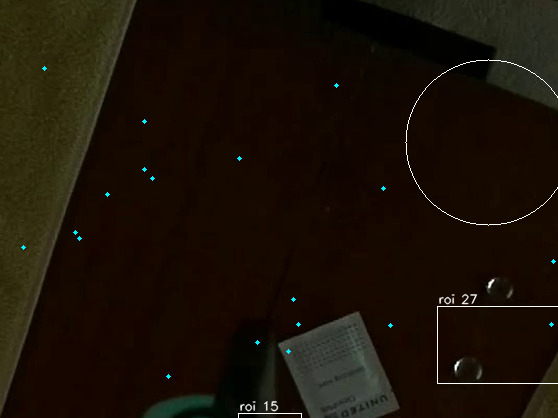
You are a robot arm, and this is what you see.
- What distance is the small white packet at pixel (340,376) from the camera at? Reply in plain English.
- Approximately 55.5cm.
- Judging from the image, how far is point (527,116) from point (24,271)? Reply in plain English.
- approx 37.6cm
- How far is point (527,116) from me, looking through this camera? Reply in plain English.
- 53.4cm or so.
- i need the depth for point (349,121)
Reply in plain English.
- Roughly 54.3cm from the viewpoint.
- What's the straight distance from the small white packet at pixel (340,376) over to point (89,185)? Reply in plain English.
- That's roughly 22.8cm.
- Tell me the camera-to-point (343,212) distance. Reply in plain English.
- Depth: 54.8cm.
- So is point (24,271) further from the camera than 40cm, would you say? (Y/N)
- Y
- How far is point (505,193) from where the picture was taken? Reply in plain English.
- That's 53.8cm.
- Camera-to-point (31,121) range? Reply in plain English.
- About 55.3cm.
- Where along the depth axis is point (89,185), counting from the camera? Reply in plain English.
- Roughly 56.0cm.
